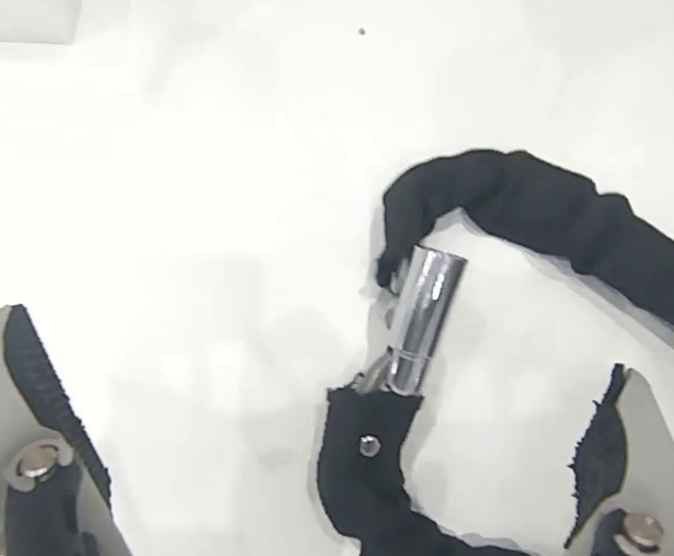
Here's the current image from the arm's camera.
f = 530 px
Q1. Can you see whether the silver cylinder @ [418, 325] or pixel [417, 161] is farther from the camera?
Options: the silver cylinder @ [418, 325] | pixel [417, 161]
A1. pixel [417, 161]

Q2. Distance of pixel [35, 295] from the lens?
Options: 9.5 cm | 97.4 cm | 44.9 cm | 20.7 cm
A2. 20.7 cm

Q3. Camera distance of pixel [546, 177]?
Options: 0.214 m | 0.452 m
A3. 0.214 m

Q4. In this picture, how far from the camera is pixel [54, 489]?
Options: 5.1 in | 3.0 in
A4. 3.0 in

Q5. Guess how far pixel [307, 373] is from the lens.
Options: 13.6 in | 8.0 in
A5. 8.0 in

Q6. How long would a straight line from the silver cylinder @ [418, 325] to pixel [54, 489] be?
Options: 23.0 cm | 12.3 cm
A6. 12.3 cm

